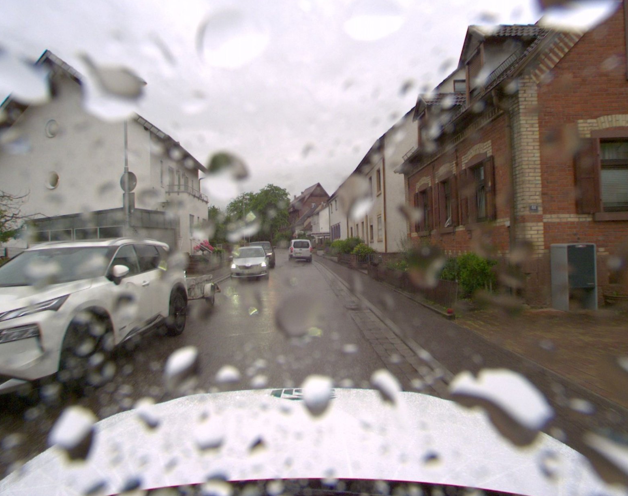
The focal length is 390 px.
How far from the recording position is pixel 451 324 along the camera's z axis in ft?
22.9

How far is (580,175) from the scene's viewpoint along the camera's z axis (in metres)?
8.30

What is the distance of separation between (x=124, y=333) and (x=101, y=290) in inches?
26.6

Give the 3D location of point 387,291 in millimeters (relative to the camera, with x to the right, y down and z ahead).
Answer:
(2106, 1242, 11563)

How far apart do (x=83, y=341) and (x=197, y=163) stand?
24.6 meters

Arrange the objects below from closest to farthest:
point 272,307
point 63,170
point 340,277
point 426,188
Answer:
point 272,307 → point 426,188 → point 340,277 → point 63,170

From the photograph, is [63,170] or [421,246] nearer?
[421,246]

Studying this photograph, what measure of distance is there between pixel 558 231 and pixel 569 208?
51 centimetres

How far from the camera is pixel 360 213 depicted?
30572 millimetres

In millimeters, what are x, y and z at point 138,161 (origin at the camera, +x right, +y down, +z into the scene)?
(-9397, -4591, 20503)

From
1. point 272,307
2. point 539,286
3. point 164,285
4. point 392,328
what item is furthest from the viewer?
point 272,307

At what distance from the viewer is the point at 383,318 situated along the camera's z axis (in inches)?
304

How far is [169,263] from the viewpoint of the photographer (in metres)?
6.71

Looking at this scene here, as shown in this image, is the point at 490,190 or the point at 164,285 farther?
the point at 490,190

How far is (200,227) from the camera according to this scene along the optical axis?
25.8 m

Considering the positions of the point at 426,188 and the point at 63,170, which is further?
the point at 63,170

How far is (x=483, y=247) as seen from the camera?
33.8ft

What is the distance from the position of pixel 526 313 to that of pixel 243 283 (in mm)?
11240

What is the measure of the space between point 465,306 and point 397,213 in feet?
43.4

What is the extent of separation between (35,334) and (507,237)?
8.96 meters

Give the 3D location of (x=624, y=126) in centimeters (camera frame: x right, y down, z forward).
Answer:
(644, -251, 842)

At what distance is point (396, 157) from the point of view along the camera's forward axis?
21.0 m

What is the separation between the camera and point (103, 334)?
4246 mm
